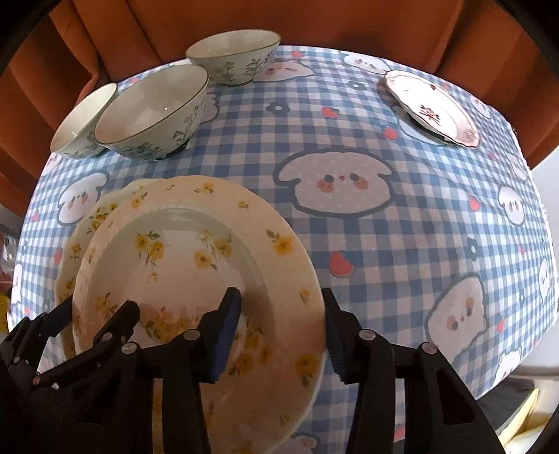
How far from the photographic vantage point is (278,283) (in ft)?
0.341

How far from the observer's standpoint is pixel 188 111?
0.139m

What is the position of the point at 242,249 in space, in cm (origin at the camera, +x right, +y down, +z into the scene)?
(-2.0, 0.5, 11.7)

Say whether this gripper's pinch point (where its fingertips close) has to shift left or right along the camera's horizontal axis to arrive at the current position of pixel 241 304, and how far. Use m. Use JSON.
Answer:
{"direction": "left", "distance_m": 0.022}

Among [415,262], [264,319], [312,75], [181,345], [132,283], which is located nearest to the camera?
[181,345]

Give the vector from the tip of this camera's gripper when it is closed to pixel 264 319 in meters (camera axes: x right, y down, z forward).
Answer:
(-0.008, 0.004, -0.025)

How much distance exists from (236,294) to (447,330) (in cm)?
19.5

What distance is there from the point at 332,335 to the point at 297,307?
0.022 metres

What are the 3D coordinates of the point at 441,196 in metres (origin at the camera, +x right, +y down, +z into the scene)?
(0.184, -0.049, 0.187)

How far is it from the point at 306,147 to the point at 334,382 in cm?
21.4

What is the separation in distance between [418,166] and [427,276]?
4.94 inches

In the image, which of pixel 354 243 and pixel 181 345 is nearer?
pixel 181 345

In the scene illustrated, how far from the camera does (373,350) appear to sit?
0.063 metres

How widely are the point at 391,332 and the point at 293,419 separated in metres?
0.112

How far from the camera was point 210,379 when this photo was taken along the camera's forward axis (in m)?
0.058

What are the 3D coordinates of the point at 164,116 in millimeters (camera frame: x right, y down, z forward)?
(-123, -134, 181)

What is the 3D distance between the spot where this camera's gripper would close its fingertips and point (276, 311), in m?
0.030

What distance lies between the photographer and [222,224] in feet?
0.398

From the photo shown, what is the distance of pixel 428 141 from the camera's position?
8.42 inches

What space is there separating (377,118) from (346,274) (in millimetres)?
204

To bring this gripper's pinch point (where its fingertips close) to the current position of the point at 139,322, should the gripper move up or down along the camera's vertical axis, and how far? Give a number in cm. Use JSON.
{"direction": "down", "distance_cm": 2.3}

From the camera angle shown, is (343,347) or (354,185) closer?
(343,347)

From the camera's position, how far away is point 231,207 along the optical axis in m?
0.122

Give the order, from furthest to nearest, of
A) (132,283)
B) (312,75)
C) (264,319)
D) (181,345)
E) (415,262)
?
1. (312,75)
2. (415,262)
3. (132,283)
4. (264,319)
5. (181,345)

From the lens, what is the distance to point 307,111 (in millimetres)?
221

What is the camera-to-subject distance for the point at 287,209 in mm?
180

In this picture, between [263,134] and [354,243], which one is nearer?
[354,243]
